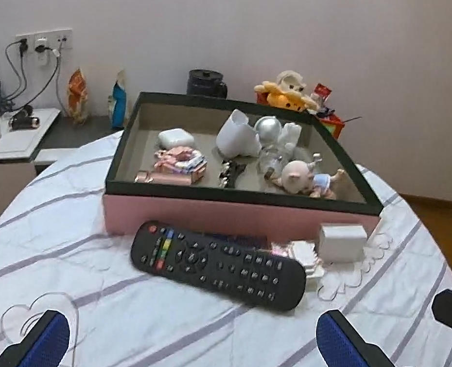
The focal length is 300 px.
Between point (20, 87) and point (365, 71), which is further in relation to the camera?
point (365, 71)

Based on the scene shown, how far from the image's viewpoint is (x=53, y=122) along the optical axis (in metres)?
1.06

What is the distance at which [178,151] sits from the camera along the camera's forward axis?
0.35 m

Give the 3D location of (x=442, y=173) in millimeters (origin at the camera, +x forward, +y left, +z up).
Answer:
(1789, -1602, 136)

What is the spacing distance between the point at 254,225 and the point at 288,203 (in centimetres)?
3.9

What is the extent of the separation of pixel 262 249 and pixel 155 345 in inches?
5.07

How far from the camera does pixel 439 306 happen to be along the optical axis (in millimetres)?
125

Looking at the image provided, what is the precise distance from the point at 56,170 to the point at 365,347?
1.201 ft

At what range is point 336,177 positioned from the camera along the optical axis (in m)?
0.35

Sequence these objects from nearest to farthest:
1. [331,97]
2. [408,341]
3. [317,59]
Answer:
[408,341] → [317,59] → [331,97]

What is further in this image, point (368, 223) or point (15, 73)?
point (15, 73)

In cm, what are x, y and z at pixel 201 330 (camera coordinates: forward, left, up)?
(20.3, 1.7, -10.8)

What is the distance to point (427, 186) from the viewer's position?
1.84 meters

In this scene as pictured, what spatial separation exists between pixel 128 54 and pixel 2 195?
72.0 cm

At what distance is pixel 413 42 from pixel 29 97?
182.7 cm

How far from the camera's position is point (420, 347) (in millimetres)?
211

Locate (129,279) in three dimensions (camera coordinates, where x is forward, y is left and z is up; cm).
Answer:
(22.6, 7.8, -7.8)

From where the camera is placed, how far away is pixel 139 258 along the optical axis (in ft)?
0.79

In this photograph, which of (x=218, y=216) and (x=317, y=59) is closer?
(x=218, y=216)

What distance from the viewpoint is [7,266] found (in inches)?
7.97

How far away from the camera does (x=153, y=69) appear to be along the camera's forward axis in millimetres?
1121

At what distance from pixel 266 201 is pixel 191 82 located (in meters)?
0.93

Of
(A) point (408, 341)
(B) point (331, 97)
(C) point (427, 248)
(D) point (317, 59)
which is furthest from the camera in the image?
(B) point (331, 97)
